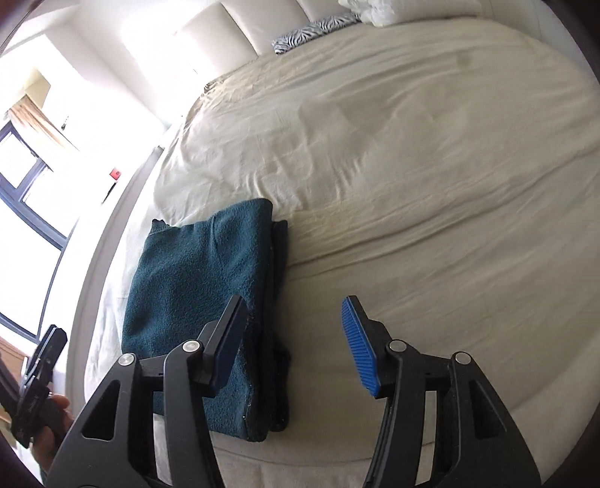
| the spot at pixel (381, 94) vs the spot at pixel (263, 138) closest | the spot at pixel (381, 94) |
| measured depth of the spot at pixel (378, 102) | 30.0 centimetres |
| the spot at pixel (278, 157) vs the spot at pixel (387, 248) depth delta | 14.7 centimetres |
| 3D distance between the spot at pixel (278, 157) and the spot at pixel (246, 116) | 29.0 centimetres |
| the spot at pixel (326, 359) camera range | 16.2 centimetres |
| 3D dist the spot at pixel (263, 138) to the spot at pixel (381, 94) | 22.5 centimetres |
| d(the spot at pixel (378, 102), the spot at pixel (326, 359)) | 35.6 centimetres |
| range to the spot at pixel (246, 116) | 52.3 centimetres |
